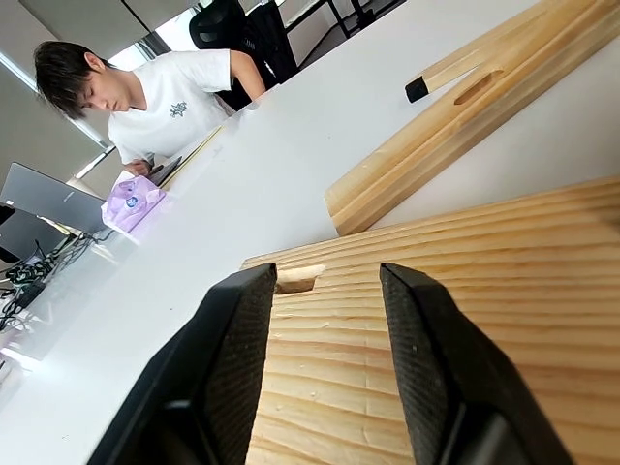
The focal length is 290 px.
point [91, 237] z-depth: 78.5 cm.
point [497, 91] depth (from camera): 15.8 cm.
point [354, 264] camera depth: 14.6 cm.
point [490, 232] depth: 11.5 cm.
